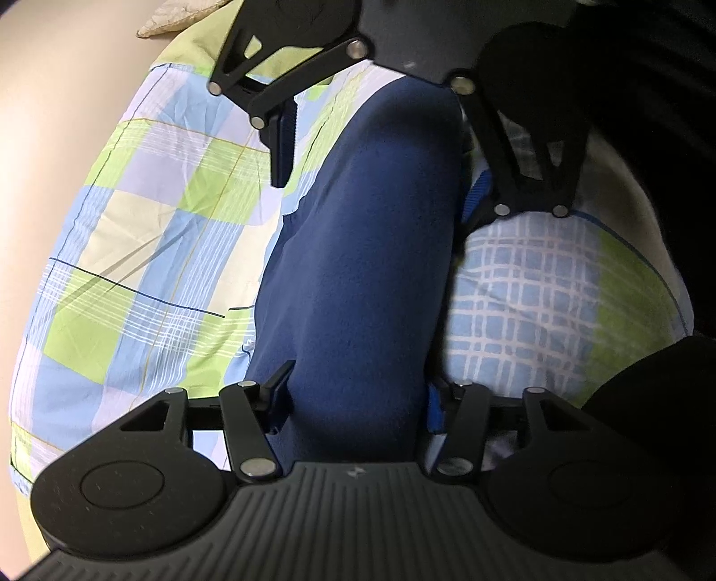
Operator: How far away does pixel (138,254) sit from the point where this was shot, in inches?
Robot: 21.3 in
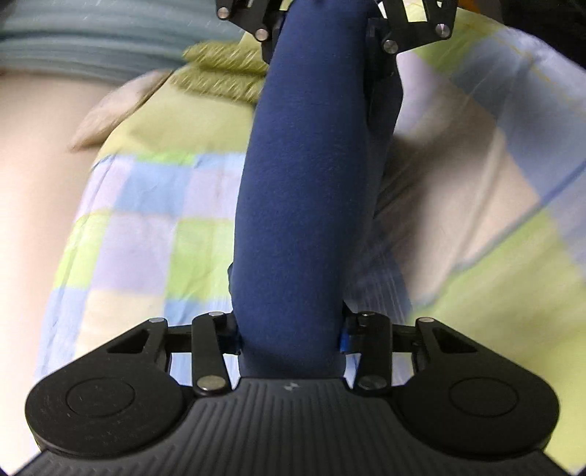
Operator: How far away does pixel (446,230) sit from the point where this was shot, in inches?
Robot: 8.1 in
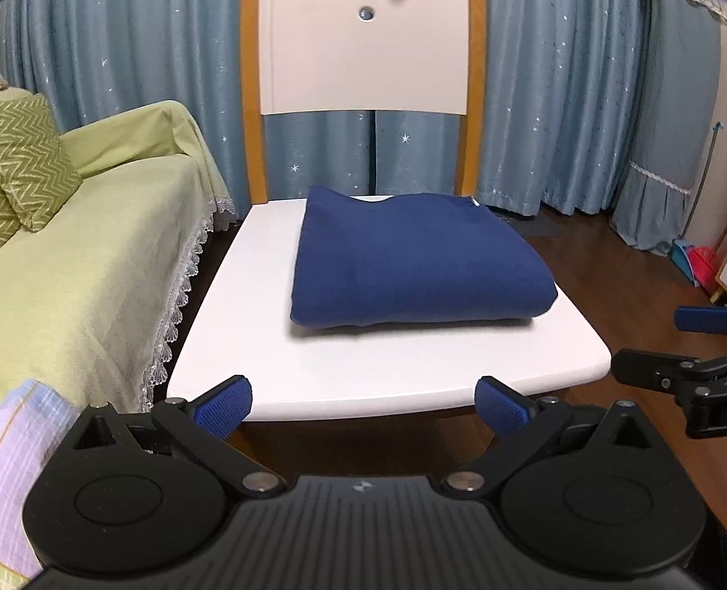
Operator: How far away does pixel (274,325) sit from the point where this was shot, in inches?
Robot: 12.8 in
